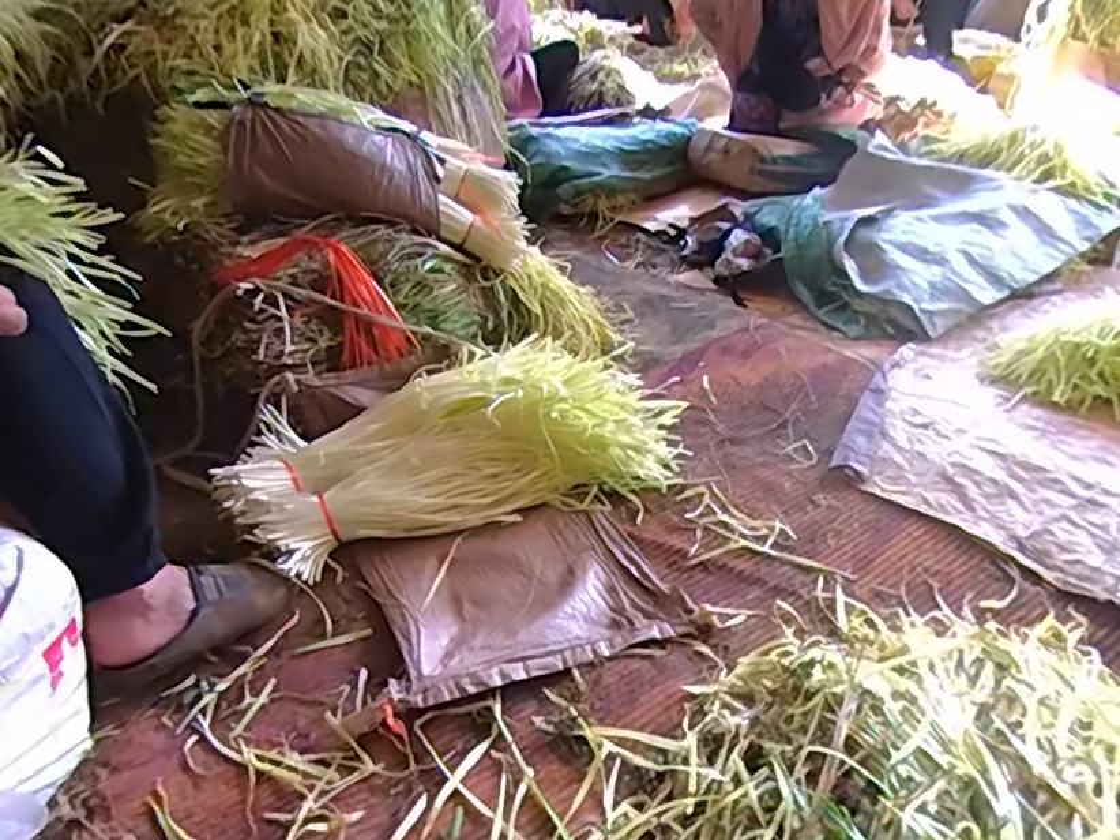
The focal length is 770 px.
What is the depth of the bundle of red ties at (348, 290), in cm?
114.8
